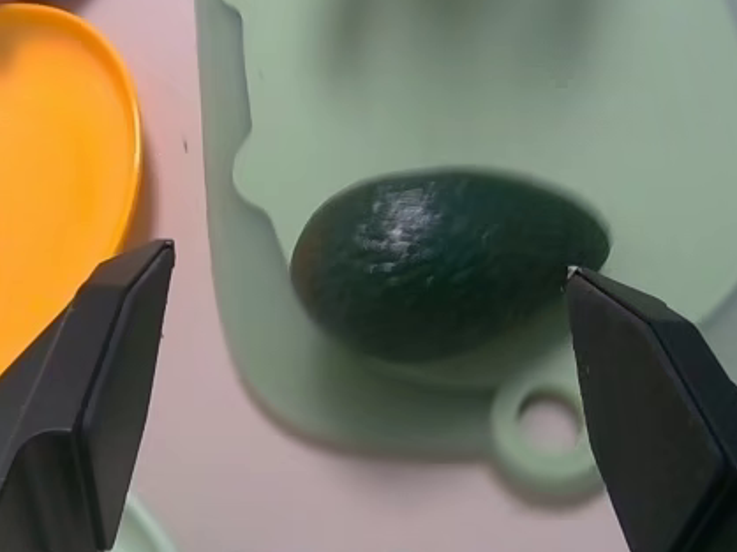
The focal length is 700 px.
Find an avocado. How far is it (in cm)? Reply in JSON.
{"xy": [415, 265], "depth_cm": 17.7}
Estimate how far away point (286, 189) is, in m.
0.270
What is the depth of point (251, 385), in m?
0.249
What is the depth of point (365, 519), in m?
0.219
